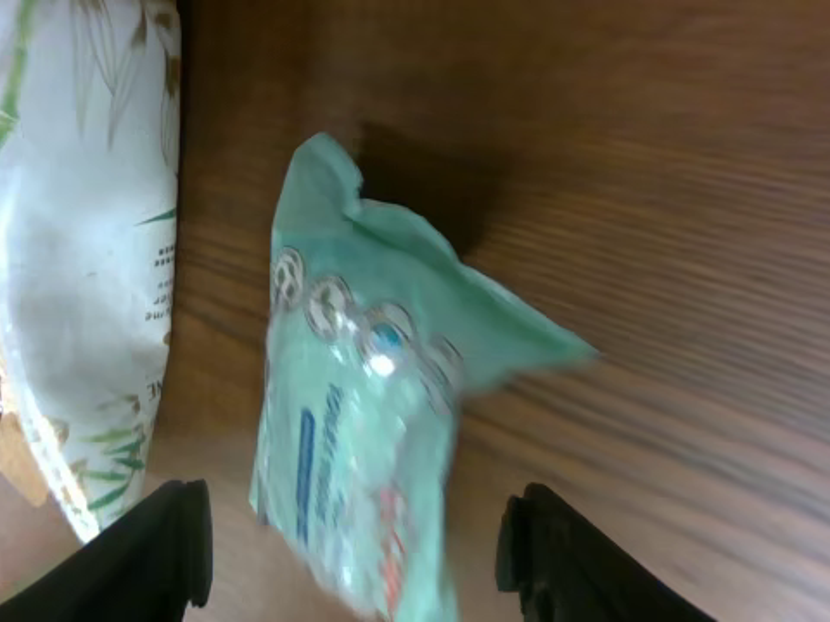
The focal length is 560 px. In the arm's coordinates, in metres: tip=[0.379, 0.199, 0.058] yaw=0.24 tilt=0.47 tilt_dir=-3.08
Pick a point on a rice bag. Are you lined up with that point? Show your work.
Rice bag: pixel (400, 334)
Spot straight below the gripper: (458, 367)
Gap right in the image: about -0.001 m
Gap up in the image: about 0.025 m
Image right, in the arm's axes = (cos(yaw), sin(yaw)) = (cos(0.24), sin(0.24)) = (0.971, 0.238)
Image up, in the arm's axes = (-sin(yaw), cos(yaw)) = (-0.238, 0.971)
Move = gap right * image right + gap up * image up = -0.001 * (0.971, 0.238) + 0.025 * (-0.238, 0.971) = (-0.007, 0.024) m
Goal = tip + move = (0.379, 0.199) + (-0.007, 0.024) = (0.372, 0.223) m
Distance to move = sqrt((-0.007)^2 + 0.024^2) = 0.025 m
Lined up (within 0.02 m)? 0.025 >= 0.02, so no
